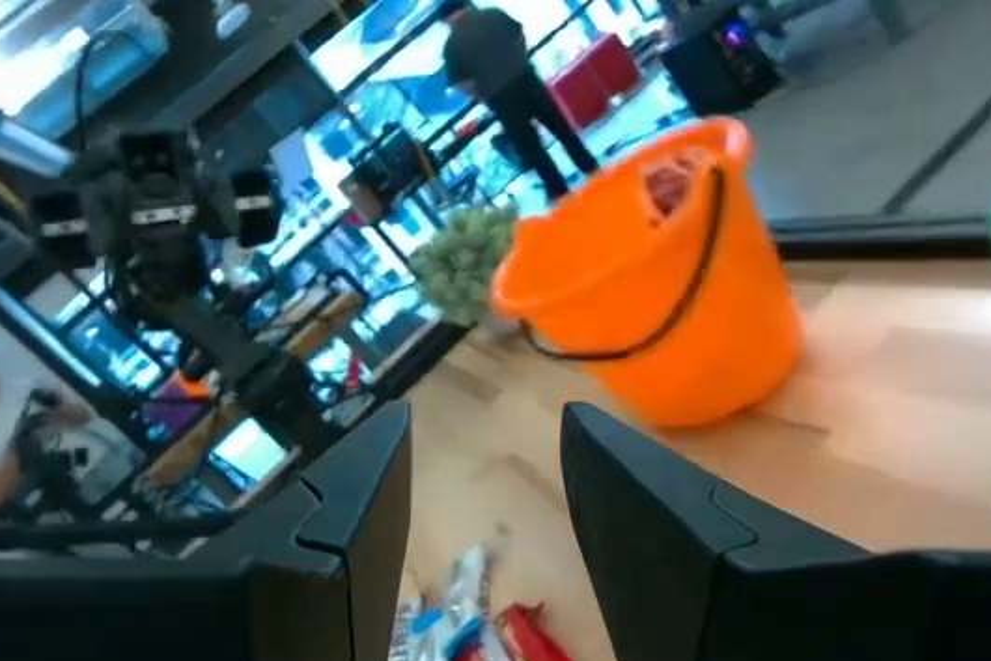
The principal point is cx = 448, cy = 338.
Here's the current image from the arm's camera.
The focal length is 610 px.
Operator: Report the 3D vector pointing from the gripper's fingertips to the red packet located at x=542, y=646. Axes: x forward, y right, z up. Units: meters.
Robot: 0.186, 0.038, -0.136
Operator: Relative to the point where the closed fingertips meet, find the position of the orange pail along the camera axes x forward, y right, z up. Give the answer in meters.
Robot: 0.185, 0.091, 0.037
